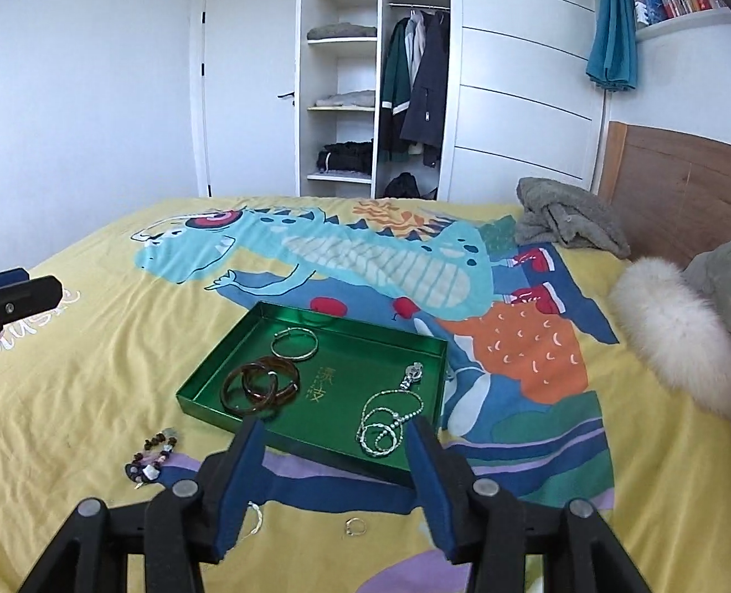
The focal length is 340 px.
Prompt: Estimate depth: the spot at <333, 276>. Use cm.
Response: ~65.9 cm

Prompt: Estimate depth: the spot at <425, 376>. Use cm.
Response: ~45.0 cm

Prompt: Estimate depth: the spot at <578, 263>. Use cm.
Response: ~63.7 cm

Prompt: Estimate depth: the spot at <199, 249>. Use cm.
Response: ~77.6 cm

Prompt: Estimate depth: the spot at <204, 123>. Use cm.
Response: ~215.9 cm

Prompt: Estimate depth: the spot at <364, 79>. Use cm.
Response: ~180.3 cm

